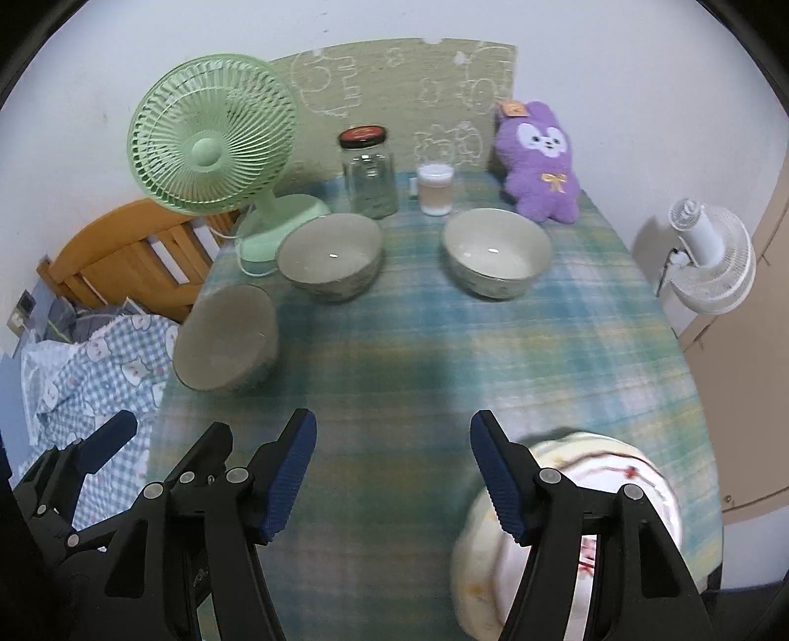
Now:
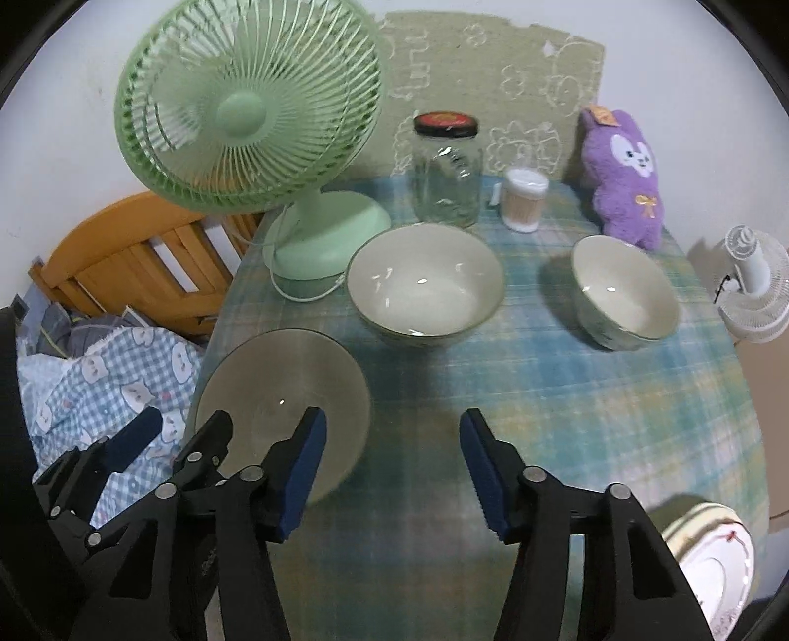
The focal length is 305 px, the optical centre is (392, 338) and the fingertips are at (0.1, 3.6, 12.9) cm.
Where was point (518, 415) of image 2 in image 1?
[398, 347]
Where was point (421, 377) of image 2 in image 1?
[329, 320]
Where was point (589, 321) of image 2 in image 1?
[457, 273]
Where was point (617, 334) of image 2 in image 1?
[478, 279]
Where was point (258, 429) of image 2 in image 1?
[208, 374]
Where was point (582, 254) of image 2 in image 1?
[458, 224]
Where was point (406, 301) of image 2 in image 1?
[320, 270]
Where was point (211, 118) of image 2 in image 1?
[186, 154]
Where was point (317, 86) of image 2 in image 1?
[254, 126]
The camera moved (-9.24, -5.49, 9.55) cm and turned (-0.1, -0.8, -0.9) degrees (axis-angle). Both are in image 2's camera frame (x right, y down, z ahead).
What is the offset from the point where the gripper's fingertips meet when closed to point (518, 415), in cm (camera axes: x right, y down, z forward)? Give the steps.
In image 1: (398, 347)
Lens distortion: too large to triangulate
Depth by eye ~ 23.2 cm
Right of the camera ~ 10.5 cm
Down from the camera ~ 6.4 cm
From the fingertips = (right, down, depth) - fingertips = (10.5, 6.4, 23.2) - (0.1, 3.6, 12.9) = (10.4, 2.8, 10.3) cm
Between the fingers? no
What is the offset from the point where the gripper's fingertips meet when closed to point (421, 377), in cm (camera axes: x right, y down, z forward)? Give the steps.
In image 1: (329, 320)
Lens distortion: small
With the camera's turn undone = (329, 320) rotated by (0.1, 0.8, 0.9) degrees = (334, 319)
Parallax in x = 334 - 421 = -87 px
Pixels from centre = 334 - 392 = -58 px
Depth = (focal length * move right - pixels from centre * move ahead) / parallax = (305 * (-9.24) - (-58) * 9.55) / (-87) = (-2818.2 - (-553.9)) / (-87) = -2264.3 / (-87) = 26.0 cm
Right of the camera = (x - centre x) * depth / focal length = (421 - 392) * 26.0 / 305 = 2.5 cm
Down from the camera = (y - centre y) * depth / focal length = (377 - 338) * 26.0 / 305 = 3.3 cm
From the fingertips = (right, down, depth) - fingertips = (2.5, 3.3, 26.0) - (0.1, 3.6, 12.9) = (2.4, -0.3, 13.1) cm
Between the fingers? no
